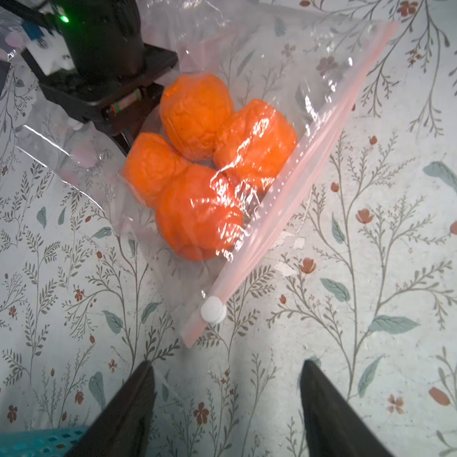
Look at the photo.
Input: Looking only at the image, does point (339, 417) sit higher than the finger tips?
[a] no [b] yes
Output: [a] no
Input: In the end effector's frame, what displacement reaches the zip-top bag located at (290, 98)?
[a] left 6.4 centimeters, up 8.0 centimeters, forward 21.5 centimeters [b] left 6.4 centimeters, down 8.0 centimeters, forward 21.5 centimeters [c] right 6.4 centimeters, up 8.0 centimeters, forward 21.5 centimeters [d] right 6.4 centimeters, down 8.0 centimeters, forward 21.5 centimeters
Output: [c] right 6.4 centimeters, up 8.0 centimeters, forward 21.5 centimeters
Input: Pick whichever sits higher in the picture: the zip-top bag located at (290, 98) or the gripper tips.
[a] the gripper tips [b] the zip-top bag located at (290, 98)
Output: [b] the zip-top bag located at (290, 98)
